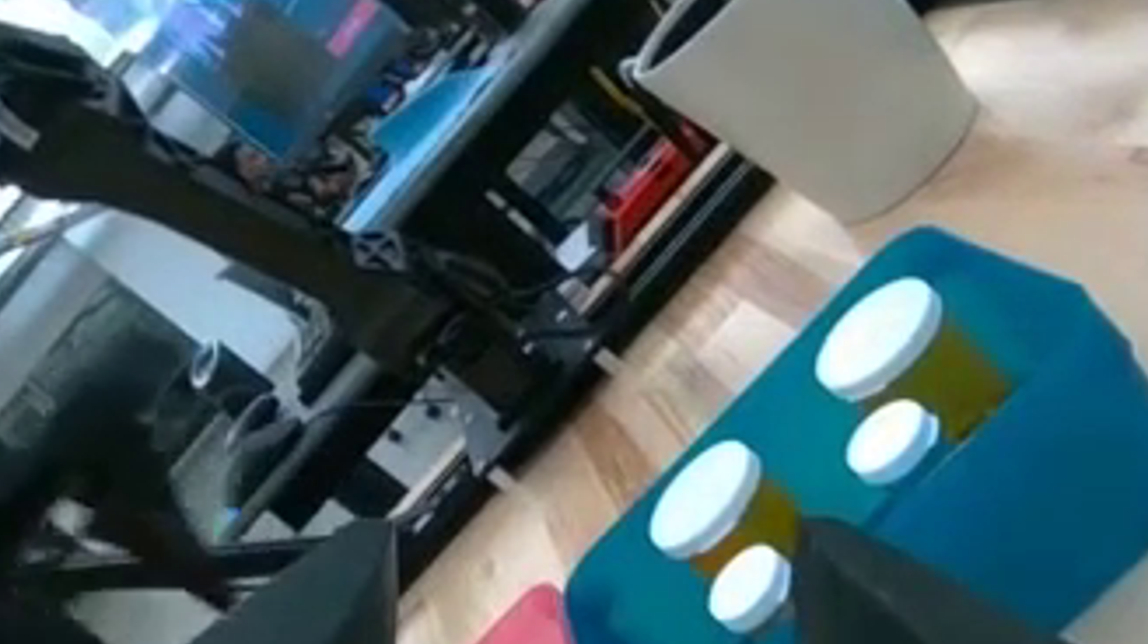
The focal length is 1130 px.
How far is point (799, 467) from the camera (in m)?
0.419
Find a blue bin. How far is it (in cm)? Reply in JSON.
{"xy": [1069, 488], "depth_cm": 29.9}
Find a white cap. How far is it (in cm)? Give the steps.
Location: (880, 334)
Opposite edges: (826, 389), (930, 285)
Span in pixels = √((930 − 826)² + (389 − 285)²) = 147 px
True span ≈ 4.6 cm
Depth = focal length × true span ÷ span in pixels = 1130 × 4.6 ÷ 147 = 35.4 cm
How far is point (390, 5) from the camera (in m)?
1.074
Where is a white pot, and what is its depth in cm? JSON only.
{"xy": [810, 71], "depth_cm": 55.3}
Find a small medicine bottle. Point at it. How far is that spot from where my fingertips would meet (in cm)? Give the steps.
Where the fingertips would meet: pixel (585, 550), depth ≈ 10.9 cm
Small medicine bottle: pixel (726, 512), depth ≈ 37.1 cm
Ahead = object depth − fingertip depth = 37.1 − 10.9 = 26.2 cm
Right of the fingertips ≈ 7.2 cm
Down from the fingertips ≈ 3.2 cm
Distance = √(ahead² + right² + down²) = √(26.2² + 7.2² + 3.2²) = 27.4 cm
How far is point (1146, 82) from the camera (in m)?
0.474
